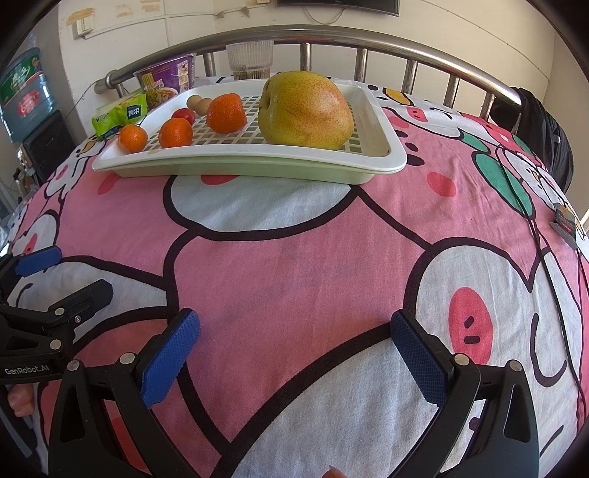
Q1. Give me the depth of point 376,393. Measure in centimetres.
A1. It's roughly 8.8cm from the lens.

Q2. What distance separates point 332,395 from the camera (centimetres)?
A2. Roughly 8.9cm from the viewpoint.

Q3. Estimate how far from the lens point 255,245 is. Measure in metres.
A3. It's 0.142m away.

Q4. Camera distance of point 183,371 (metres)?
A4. Maybe 0.094m.

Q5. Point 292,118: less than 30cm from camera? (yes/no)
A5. Yes.

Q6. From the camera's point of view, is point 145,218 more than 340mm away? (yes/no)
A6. No.

